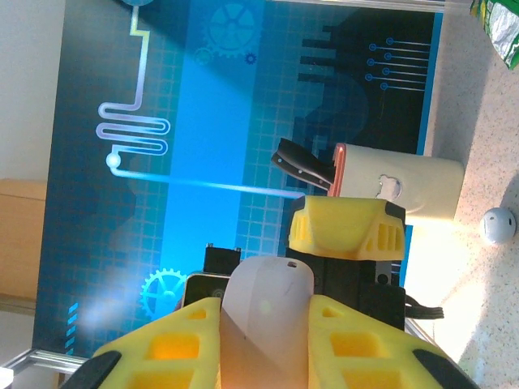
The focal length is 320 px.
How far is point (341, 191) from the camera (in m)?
0.540
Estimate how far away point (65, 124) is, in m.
0.859
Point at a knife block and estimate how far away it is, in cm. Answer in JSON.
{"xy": [397, 188], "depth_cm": 53.3}
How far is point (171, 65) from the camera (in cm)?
82.5
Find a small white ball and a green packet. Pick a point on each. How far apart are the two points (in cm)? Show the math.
Small white ball: at (496, 224), depth ≈ 39.5 cm
Green packet: at (507, 28), depth ≈ 42.6 cm
Gap across the image ≈ 26.5 cm
Depth gap = 42.6 - 39.5 = 3.1 cm
Total distance = √(gap across the image² + depth gap²) = √(26.5² + 3.1²) = 26.7 cm
